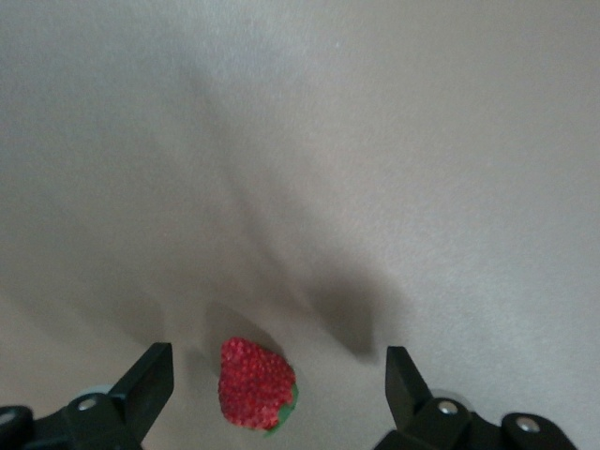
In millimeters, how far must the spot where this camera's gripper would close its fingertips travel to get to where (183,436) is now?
55

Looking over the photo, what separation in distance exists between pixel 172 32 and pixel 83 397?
0.13 meters

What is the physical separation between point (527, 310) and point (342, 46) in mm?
135

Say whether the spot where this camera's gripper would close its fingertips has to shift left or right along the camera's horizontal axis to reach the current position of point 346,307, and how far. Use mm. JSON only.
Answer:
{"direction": "right", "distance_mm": 29}

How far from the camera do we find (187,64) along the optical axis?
145mm

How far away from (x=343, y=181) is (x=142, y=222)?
0.09 meters

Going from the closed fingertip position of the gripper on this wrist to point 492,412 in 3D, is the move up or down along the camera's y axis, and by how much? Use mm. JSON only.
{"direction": "down", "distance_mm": 19}

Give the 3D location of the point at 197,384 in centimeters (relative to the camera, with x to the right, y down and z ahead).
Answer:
(-4.7, 7.0, 16.1)

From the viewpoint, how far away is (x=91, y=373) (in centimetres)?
16.1

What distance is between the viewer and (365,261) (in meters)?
0.15

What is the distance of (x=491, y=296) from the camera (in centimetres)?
15.4

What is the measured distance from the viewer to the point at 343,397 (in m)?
0.16

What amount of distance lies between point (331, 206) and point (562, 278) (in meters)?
0.10

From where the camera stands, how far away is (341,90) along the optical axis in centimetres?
14.5

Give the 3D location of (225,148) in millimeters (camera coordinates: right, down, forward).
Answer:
(-32, -33, 149)

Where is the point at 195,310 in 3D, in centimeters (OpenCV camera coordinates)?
(-4.7, 3.5, 15.7)

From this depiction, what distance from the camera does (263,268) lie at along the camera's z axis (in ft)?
0.51

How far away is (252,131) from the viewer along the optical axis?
14.7 cm

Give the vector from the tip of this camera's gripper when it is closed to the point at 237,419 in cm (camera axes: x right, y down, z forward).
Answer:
(-1.5, 1.2, -2.4)

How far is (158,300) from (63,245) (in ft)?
0.15

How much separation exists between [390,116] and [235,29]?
2.77 inches

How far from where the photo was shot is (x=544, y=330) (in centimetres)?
15.6
